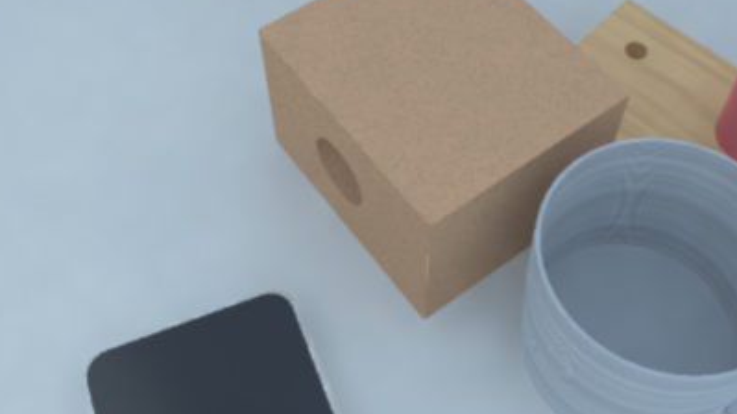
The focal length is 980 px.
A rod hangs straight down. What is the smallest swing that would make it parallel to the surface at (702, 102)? 90 degrees.
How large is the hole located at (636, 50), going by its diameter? 0.9 cm.
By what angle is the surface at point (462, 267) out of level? 90 degrees.
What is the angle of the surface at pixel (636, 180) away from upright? 2 degrees.
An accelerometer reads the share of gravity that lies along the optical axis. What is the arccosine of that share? 31 degrees.
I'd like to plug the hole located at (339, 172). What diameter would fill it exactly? 2.6 cm.
